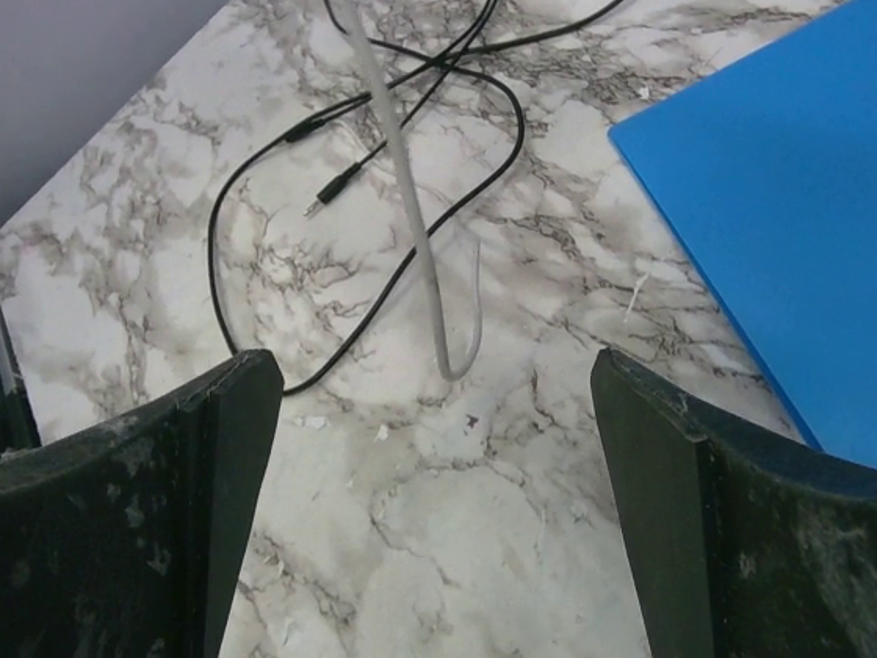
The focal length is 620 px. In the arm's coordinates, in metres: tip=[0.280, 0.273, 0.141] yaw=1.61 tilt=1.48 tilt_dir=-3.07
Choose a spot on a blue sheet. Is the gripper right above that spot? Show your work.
Blue sheet: at (793, 168)
Spot straight below the gripper: (564, 499)
Offset right in the picture ≈ 0.120 m
Offset up in the picture ≈ 0.120 m
Picture right, in the arm's axes = (cos(yaw), sin(yaw)) = (cos(1.61), sin(1.61)) = (-0.039, 0.999)
Picture up, in the arm's axes = (-sin(yaw), cos(yaw)) = (-0.999, -0.039)
Move = offset right × picture right + offset up × picture up = 0.120 × (-0.039, 0.999) + 0.120 × (-0.999, -0.039) = (-0.125, 0.115) m
New position = tip + move = (0.280, 0.273) + (-0.125, 0.115) = (0.155, 0.388) m
Distance to move = √((-0.125)² + 0.115²) = 0.170 m
Lined up (within 0.02 m)? 0.170 ≥ 0.02, so no
